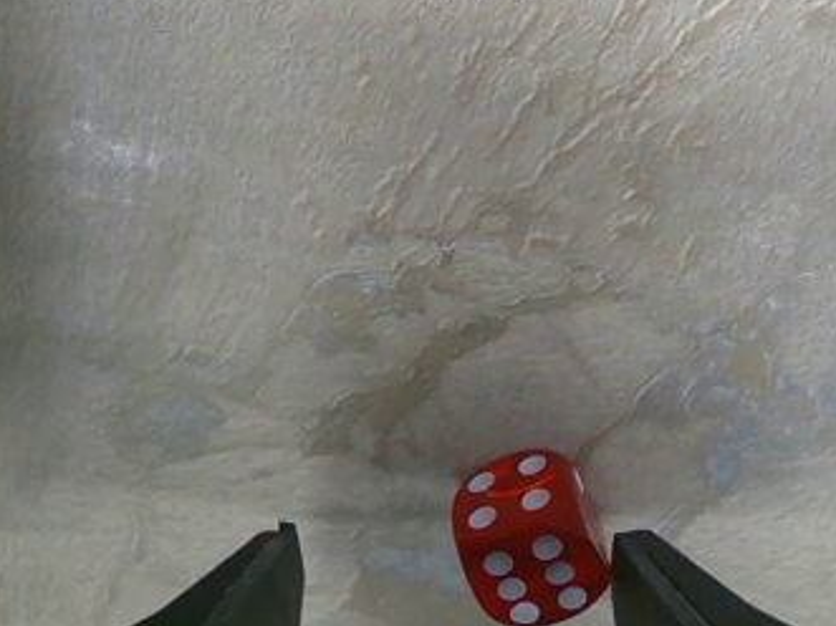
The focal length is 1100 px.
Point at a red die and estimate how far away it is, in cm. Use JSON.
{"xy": [524, 516], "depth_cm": 14.8}
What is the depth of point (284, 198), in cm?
14.0
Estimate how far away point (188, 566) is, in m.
0.167
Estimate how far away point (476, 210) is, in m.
0.141
